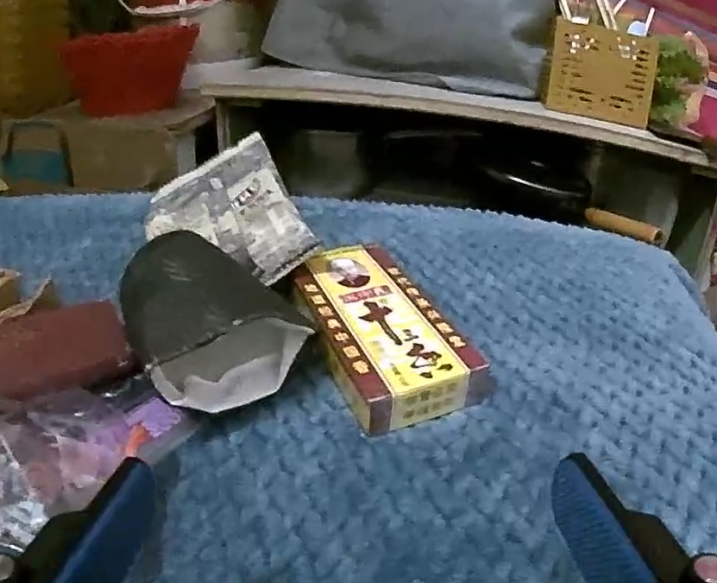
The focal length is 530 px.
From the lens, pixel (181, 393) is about 7.6 inches away.
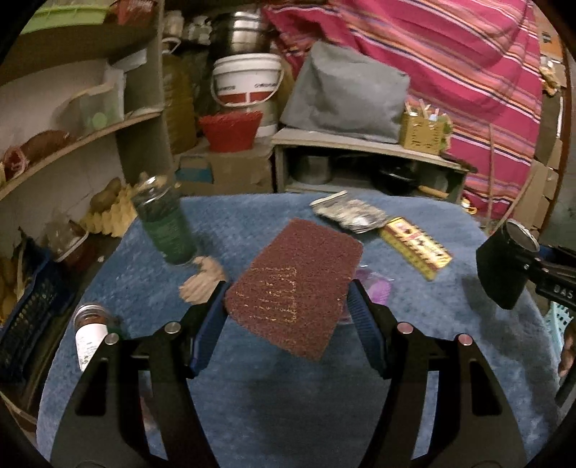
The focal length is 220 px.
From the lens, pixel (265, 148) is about 28.7 inches away.
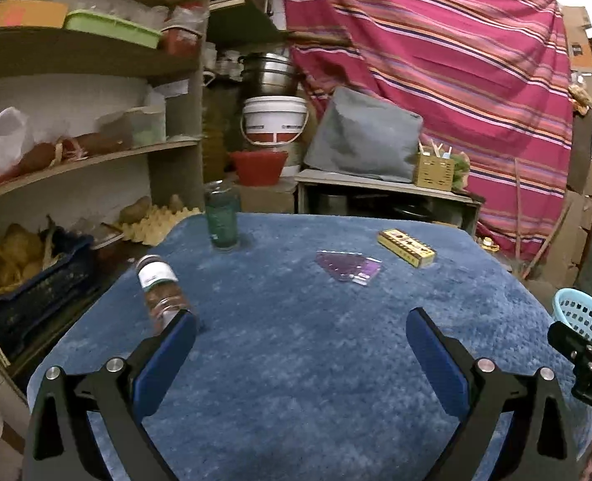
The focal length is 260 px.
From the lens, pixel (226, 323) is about 11.5 inches away.
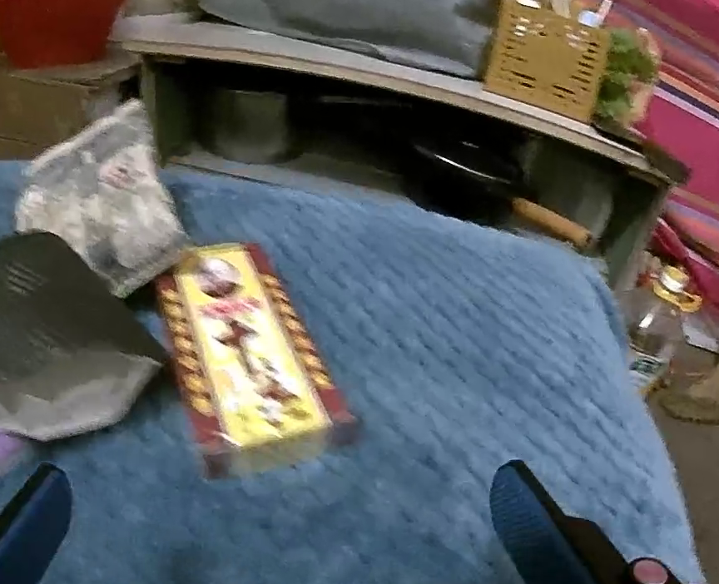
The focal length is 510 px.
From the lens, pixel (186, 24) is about 30.9 inches away.
